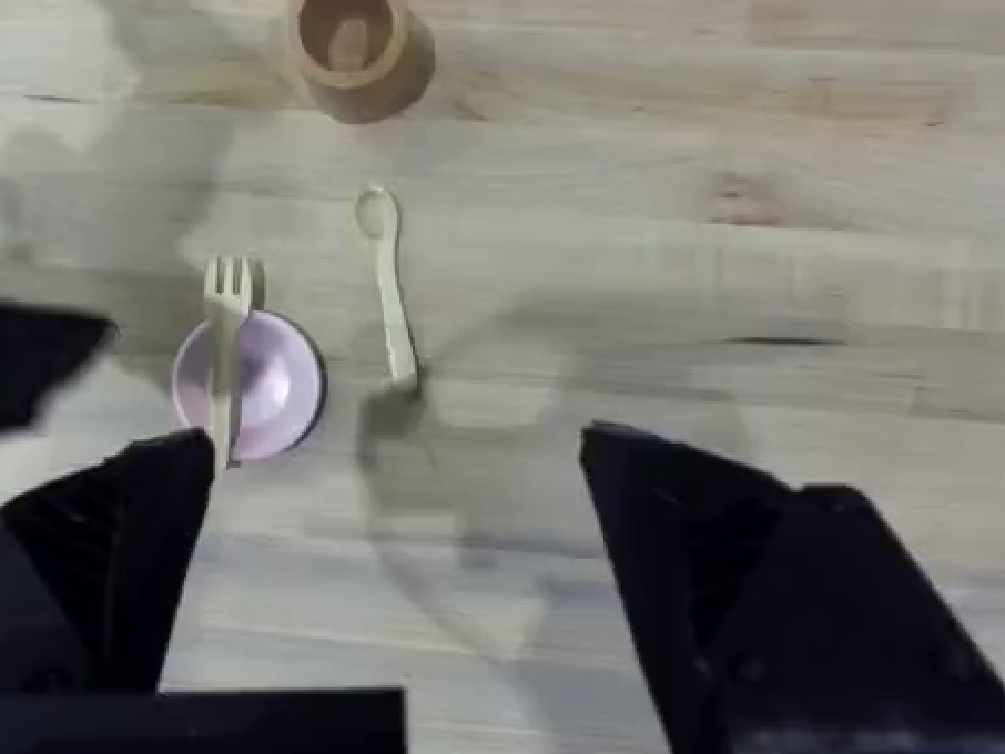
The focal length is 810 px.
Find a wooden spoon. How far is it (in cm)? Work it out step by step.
Position in the image: (387, 282)
Opposite edges: (374, 184), (399, 389)
Apparent span = sqrt((399 - 374)^2 + (389 - 184)^2) = 207 px
True span: about 10.9 cm
Depth = focal length * true span / apparent span = 810 * 10.9 / 207 = 42.7 cm
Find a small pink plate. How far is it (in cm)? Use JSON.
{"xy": [271, 382], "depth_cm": 43.3}
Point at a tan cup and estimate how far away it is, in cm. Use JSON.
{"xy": [347, 52], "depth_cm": 41.2}
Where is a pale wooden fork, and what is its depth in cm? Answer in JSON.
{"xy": [222, 353], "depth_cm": 42.4}
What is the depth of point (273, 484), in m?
0.44
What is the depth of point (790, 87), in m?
0.41
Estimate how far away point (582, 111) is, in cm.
42.0
